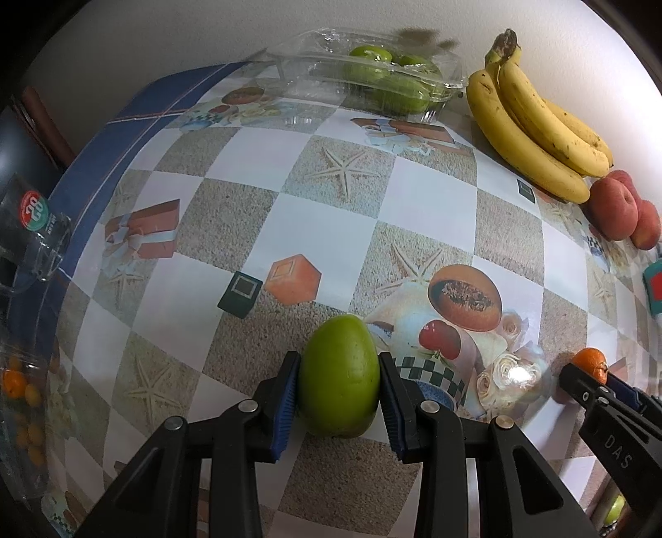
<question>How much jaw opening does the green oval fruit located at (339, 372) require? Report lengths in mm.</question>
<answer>32 millimeters</answer>
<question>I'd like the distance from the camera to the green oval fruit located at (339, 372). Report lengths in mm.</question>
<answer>90 millimeters</answer>
